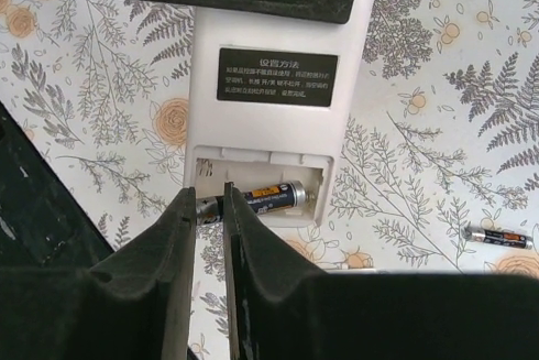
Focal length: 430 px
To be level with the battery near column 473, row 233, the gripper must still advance 71 mm.
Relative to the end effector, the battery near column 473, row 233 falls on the right.
